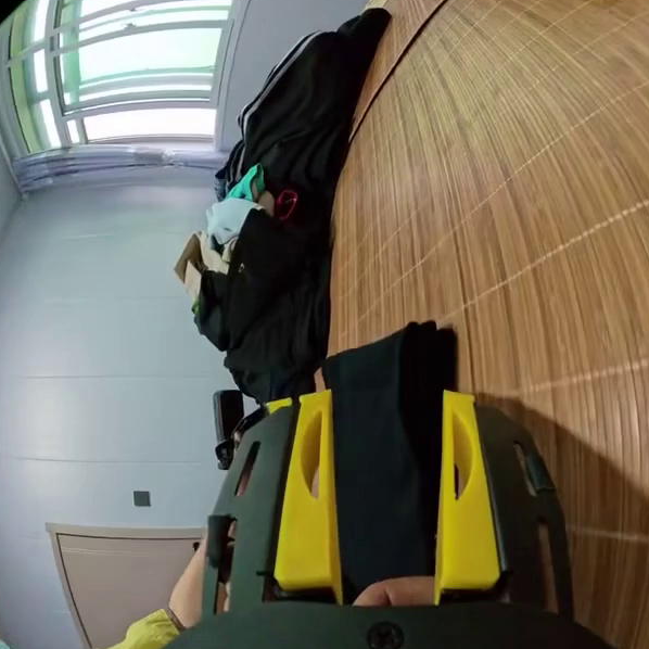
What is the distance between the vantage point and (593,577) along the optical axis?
2.63 inches

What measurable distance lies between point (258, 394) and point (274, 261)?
1.561 ft

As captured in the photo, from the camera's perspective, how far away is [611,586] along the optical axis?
0.056 metres

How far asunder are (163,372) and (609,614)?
239.8cm

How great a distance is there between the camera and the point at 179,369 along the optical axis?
6.883 feet

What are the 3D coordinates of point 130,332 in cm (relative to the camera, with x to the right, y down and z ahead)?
(-143.8, -2.5, 208.6)

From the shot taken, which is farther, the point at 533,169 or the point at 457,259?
the point at 457,259

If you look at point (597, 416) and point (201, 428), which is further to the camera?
point (201, 428)

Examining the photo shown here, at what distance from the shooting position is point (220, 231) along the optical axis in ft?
2.661

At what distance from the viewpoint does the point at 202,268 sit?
1001mm

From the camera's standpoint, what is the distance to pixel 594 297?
113mm

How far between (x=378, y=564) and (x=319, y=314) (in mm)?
467

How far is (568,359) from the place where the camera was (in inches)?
4.82

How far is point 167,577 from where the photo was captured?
155.7 centimetres

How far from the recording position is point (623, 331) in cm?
9.4

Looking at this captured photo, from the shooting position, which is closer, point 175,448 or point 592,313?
point 592,313

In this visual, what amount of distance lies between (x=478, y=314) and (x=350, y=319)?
29.6 cm

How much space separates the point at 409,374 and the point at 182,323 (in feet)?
7.457

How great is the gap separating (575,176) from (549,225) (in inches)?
1.39

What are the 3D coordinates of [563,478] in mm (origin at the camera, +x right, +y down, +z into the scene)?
(119, 71, 105)

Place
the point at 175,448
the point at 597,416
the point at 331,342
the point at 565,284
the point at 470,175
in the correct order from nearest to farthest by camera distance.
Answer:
the point at 597,416 < the point at 565,284 < the point at 470,175 < the point at 331,342 < the point at 175,448

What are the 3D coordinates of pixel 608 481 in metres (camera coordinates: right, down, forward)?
(0.126, 0.063, 0.082)

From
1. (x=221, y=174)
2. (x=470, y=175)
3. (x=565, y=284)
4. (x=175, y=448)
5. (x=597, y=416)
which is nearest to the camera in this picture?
(x=597, y=416)
